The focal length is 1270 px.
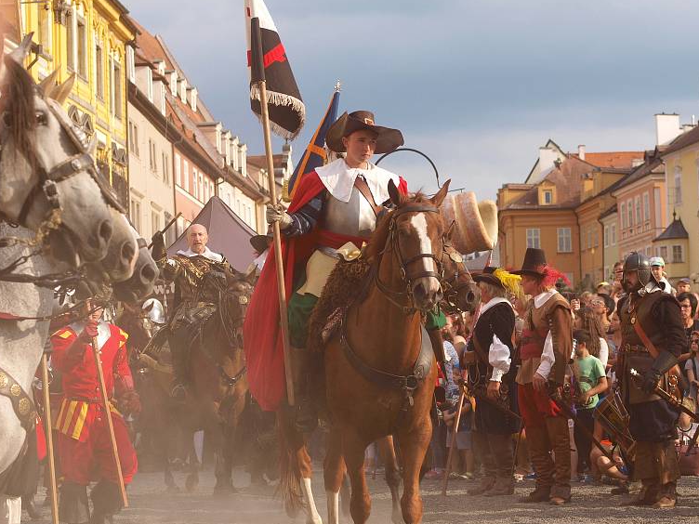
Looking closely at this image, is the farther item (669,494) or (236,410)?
(236,410)

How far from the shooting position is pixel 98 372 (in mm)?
10116

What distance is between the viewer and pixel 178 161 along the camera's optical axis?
59.7 metres

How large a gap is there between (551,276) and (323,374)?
13.9ft

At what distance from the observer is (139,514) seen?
1204 centimetres

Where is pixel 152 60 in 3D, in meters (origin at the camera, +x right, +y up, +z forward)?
(-9.75, 9.98, 62.78)

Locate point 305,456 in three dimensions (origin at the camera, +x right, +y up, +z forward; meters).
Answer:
(-0.33, -1.45, 9.45)

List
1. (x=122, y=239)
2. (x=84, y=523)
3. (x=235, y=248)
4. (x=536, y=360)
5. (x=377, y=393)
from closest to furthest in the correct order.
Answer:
(x=122, y=239)
(x=377, y=393)
(x=84, y=523)
(x=536, y=360)
(x=235, y=248)

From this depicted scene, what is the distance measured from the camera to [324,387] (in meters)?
8.81

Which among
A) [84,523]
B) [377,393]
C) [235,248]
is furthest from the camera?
[235,248]

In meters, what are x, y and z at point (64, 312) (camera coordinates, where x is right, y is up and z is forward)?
(-1.24, -0.22, 5.52)

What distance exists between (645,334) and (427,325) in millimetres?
3196

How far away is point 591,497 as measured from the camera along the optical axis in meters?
12.6

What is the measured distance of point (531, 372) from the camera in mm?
12349

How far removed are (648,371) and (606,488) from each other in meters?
2.92

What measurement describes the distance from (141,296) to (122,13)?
4204 cm

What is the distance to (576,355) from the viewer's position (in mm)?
13748

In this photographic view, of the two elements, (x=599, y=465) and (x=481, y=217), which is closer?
(x=481, y=217)

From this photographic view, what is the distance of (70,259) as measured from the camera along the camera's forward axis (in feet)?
16.7

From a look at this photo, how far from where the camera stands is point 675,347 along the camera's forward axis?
10990 mm

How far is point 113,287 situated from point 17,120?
82cm

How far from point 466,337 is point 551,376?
5.76 meters

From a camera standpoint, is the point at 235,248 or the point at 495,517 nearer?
the point at 495,517
